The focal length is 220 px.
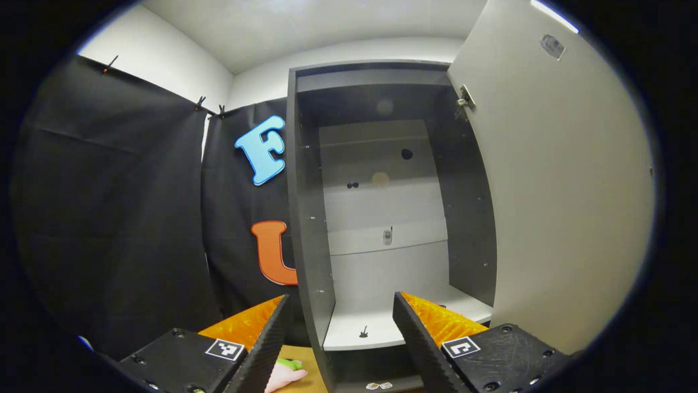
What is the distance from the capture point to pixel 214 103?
1.278m

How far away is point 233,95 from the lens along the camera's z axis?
1439 millimetres

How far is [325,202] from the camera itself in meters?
0.572

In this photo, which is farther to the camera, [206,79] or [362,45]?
[362,45]

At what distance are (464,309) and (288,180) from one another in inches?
17.35

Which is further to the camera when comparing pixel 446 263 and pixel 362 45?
pixel 362 45

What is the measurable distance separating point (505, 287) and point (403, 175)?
409 millimetres

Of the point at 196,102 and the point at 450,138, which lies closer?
the point at 450,138

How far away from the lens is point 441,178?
538mm

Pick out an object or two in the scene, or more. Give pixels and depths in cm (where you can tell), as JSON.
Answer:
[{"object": "dark grey cabinet", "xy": [304, 226], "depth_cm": 30.7}, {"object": "white shelf", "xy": [361, 333], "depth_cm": 32.2}, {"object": "plush toy", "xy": [285, 374]}]

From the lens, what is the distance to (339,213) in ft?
1.853

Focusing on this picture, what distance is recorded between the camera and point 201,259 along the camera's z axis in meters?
0.689

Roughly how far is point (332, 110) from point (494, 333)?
0.539 meters

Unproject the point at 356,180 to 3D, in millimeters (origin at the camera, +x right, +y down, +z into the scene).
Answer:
(20, -51, 579)

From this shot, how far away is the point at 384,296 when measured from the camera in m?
0.511

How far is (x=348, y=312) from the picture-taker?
43.9 centimetres

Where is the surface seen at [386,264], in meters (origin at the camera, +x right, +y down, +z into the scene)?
(0.099, 0.201, 0.528)

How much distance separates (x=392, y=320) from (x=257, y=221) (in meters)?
0.630
